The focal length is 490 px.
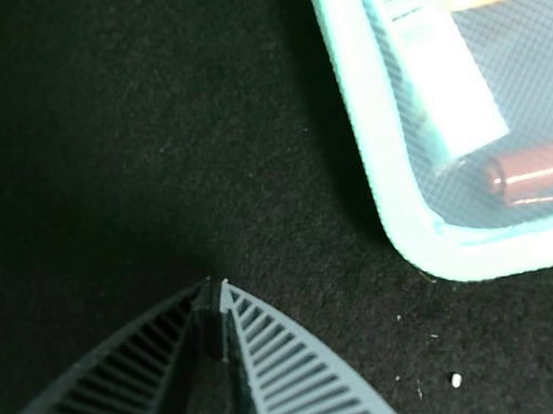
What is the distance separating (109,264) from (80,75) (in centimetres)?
5.7

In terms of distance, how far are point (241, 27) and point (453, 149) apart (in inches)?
2.77

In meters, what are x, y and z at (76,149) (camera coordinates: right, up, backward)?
(-0.059, 0.017, -0.144)

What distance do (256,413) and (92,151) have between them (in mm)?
93

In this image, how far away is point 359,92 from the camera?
0.444 ft

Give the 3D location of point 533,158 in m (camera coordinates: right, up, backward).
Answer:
(0.071, 0.013, -0.143)

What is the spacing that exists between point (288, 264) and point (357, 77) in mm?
55

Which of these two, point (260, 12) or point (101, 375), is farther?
point (260, 12)

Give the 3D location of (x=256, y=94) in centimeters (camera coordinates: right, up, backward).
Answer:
(-0.6, 3.3, -14.6)

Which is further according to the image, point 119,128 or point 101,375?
point 119,128

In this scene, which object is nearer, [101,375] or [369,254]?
[101,375]

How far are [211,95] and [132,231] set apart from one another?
0.046m

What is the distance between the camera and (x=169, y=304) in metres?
0.116

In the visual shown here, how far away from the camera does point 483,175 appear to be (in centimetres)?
14.3

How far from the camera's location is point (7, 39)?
5.73 inches

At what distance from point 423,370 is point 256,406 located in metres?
0.072

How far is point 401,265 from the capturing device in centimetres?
14.4

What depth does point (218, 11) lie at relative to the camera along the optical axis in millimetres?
147

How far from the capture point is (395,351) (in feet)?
0.470

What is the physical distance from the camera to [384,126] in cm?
13.5

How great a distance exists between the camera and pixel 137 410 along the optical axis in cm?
8.8
